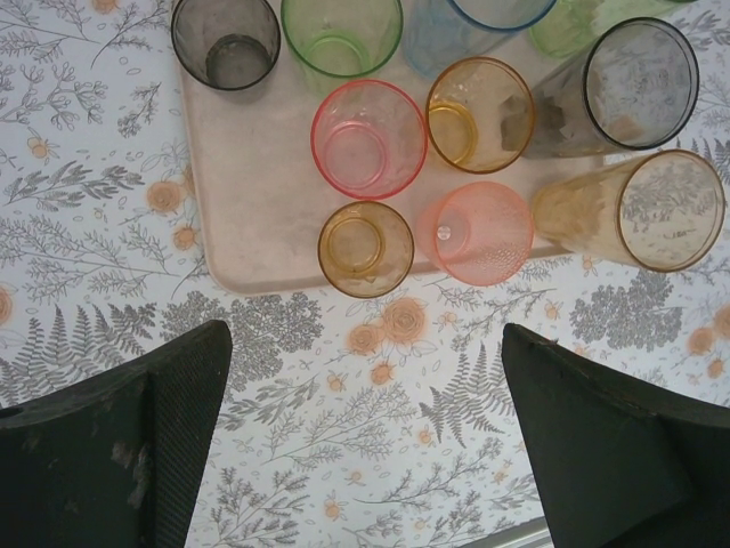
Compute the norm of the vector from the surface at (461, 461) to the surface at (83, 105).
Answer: 48.2 cm.
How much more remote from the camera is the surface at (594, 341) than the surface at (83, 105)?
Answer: 9.2 cm.
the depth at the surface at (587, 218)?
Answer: 32.8 cm.
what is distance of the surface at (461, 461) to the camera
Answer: 45.8 cm.
